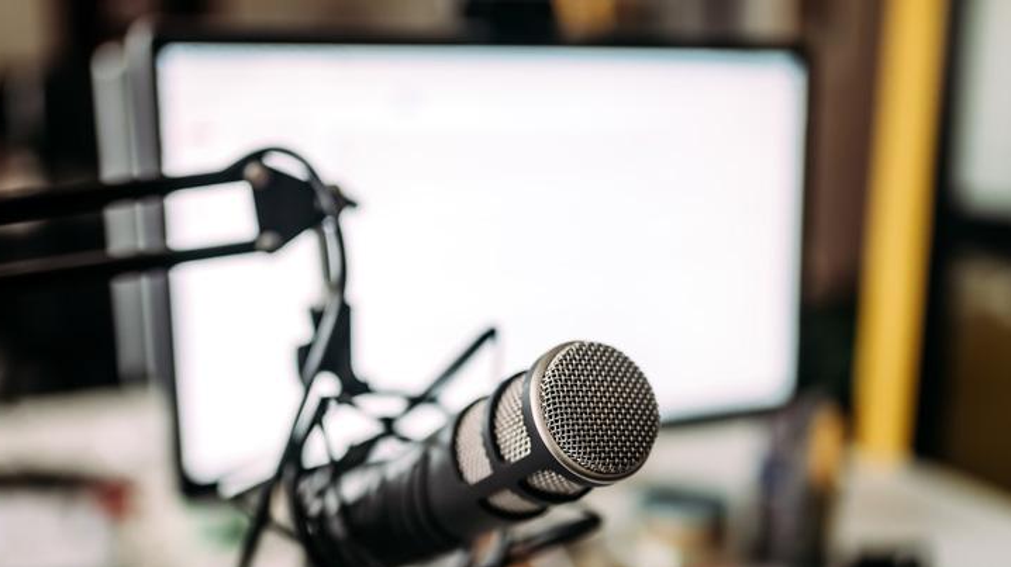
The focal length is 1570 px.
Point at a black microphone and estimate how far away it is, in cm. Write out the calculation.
Pixel: (490, 463)
Edges: (304, 545), (651, 390)
Apparent size = sqrt((651 - 304)^2 + (545 - 390)^2) = 380 px
True size: about 15.4 cm
Distance from the camera = focal length * true size / apparent size = 1570 * 15.4 / 380 = 63.6 cm
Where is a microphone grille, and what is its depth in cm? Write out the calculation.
Pixel: (599, 408)
Edges: (566, 346), (632, 472)
Apparent size = sqrt((632 - 566)^2 + (472 - 346)^2) = 142 px
True size: about 5.4 cm
Distance from the camera = focal length * true size / apparent size = 1570 * 5.4 / 142 = 59.7 cm
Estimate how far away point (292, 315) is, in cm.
91.6
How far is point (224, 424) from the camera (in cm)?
90.3
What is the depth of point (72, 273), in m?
0.657
